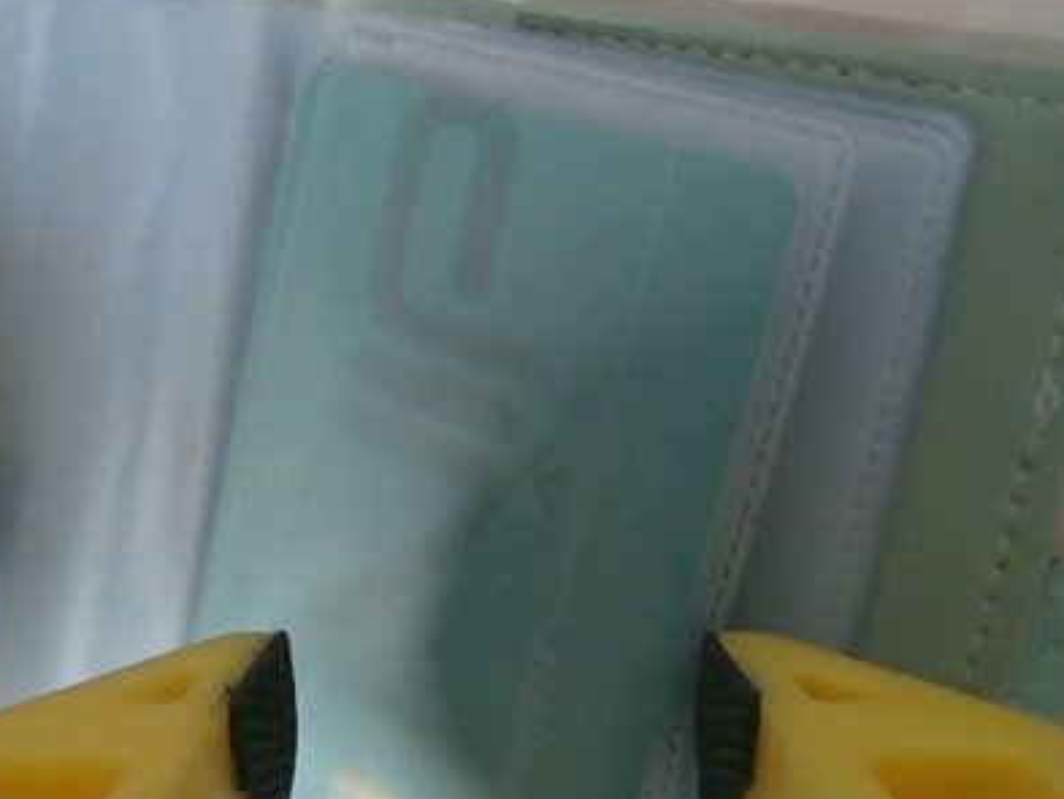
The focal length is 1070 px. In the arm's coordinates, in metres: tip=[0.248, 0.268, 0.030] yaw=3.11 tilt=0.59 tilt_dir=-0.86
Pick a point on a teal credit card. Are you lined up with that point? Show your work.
Teal credit card: pixel (510, 394)
Where the gripper would land: (528, 656)
Error right in the picture ≈ -0.002 m
Error up in the picture ≈ 0.025 m
Picture right, in the arm's axes = (cos(yaw), sin(yaw)) = (cos(3.11), sin(3.11)) = (-1.000, 0.032)
Picture up, in the arm's axes = (-sin(yaw), cos(yaw)) = (-0.032, -1.000)
Move = error right × picture right + error up × picture up = -0.002 × (-1.000, 0.032) + 0.025 × (-0.032, -1.000) = (0.001, -0.025) m
New position = tip + move = (0.248, 0.268) + (0.001, -0.025) = (0.249, 0.243) m
Distance to move = √(0.001² + (-0.025)²) = 0.025 m
Lined up (within 0.02 m)? 0.025 ≥ 0.02, so no
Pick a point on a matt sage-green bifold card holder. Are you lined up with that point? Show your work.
Matt sage-green bifold card holder: pixel (1059, 136)
Where the gripper would land: (528, 656)
Error right in the picture ≈ 0.044 m
Error up in the picture ≈ 0.048 m
Picture right, in the arm's axes = (cos(yaw), sin(yaw)) = (cos(3.11), sin(3.11)) = (-1.000, 0.032)
Picture up, in the arm's axes = (-sin(yaw), cos(yaw)) = (-0.032, -1.000)
Move = error right × picture right + error up × picture up = 0.044 × (-1.000, 0.032) + 0.048 × (-0.032, -1.000) = (-0.046, -0.047) m
New position = tip + move = (0.248, 0.268) + (-0.046, -0.047) = (0.202, 0.221) m
Distance to move = √((-0.046)² + (-0.047)²) = 0.066 m
Lined up (within 0.02 m)? 0.066 ≥ 0.02, so no
